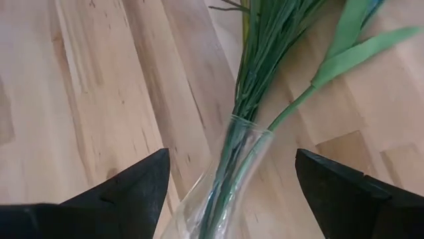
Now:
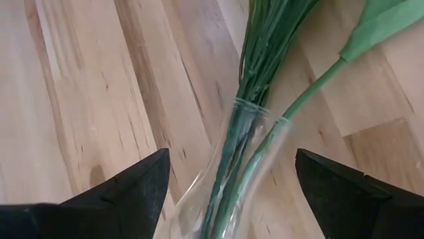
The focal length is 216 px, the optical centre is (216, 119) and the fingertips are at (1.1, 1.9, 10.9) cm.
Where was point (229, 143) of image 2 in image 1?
[226, 150]
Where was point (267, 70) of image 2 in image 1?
[256, 93]
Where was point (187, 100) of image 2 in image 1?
[192, 114]
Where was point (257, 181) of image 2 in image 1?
[247, 180]
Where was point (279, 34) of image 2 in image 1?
[265, 68]
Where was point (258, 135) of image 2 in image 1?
[249, 143]
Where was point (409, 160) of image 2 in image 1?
[363, 164]
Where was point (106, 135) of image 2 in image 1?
[121, 143]
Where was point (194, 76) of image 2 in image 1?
[198, 95]
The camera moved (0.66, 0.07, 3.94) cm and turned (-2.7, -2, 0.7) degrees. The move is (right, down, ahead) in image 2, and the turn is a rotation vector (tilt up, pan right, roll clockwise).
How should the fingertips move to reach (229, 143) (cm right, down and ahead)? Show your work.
Match in image 1: (226, 150)
Lens distortion: small
With the camera's turn undone = (226, 150) rotated by (2.7, 2, -0.7) degrees = (234, 140)
Disparity in x = 234 - 229 = 5 px, too small to triangulate
Estimated depth ~ 15.8 cm
Right of the camera = (x - centre x) * depth / focal length = (229 - 216) * 15.8 / 216 = 1.0 cm
Down from the camera = (y - centre y) * depth / focal length = (143 - 119) * 15.8 / 216 = 1.8 cm
From the fingertips = (right, down, depth) - fingertips = (1.0, 1.8, 15.8) - (1.1, 1.9, 10.9) = (-0.1, -0.1, 4.9) cm
Between the fingers? no
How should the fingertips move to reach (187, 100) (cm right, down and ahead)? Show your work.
Match in image 1: (192, 114)
Lens distortion: small
With the camera's turn undone = (192, 114) rotated by (2.7, 2, -0.7) degrees = (199, 104)
Disparity in x = 199 - 187 = 12 px
Pixels from centre = 199 - 216 = -17 px
Depth = (focal length * move right - pixels from centre * move ahead) / disparity = (216 * 0.66 - (-17) * 3.94) / 12 = (142.56 - (-66.98)) / 12 = 209.54 / 12 = 17.5 cm
Right of the camera = (x - centre x) * depth / focal length = (187 - 216) * 17.5 / 216 = -2.3 cm
Down from the camera = (y - centre y) * depth / focal length = (100 - 119) * 17.5 / 216 = -1.5 cm
From the fingertips = (right, down, depth) - fingertips = (-2.3, -1.5, 17.5) - (1.1, 1.9, 10.9) = (-3.4, -3.4, 6.6) cm
Between the fingers? no
